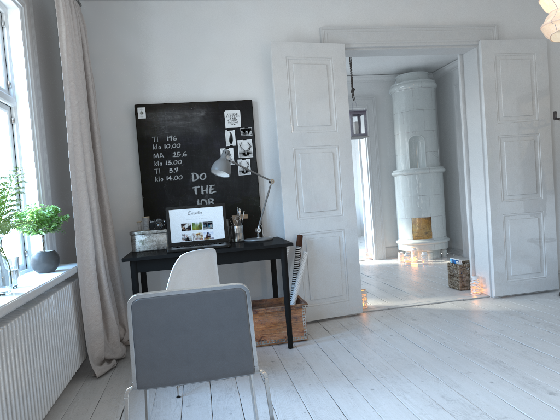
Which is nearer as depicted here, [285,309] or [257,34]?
[285,309]

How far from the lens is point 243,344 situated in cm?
177

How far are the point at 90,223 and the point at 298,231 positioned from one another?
1.65 meters

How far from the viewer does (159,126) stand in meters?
3.91

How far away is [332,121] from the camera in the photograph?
13.5 feet

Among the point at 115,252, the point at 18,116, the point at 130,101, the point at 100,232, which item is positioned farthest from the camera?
the point at 130,101

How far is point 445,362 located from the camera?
9.72 feet

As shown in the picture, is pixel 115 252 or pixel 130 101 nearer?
pixel 115 252

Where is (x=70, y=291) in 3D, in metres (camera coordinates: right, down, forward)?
(-1.30, 0.45, 3.00)

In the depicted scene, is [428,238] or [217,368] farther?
[428,238]

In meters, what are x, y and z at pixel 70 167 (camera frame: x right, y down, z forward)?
(-1.29, -0.32, 2.99)

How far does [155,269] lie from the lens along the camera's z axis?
130 inches

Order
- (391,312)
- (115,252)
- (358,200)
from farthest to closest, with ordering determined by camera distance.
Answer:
(358,200)
(391,312)
(115,252)

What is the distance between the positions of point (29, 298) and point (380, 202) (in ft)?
19.6

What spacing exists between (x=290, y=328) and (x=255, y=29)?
8.12 ft

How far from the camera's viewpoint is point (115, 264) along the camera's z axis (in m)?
3.62

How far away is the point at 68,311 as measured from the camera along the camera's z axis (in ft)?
9.59

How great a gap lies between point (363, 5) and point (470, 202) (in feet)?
6.95

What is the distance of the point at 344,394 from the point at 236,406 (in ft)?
1.91

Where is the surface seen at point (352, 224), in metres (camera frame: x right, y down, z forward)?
(0.63, 0.05, 4.20)

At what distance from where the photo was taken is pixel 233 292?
5.60 ft

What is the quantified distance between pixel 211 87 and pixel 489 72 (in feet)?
8.15

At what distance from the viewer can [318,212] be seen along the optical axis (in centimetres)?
410
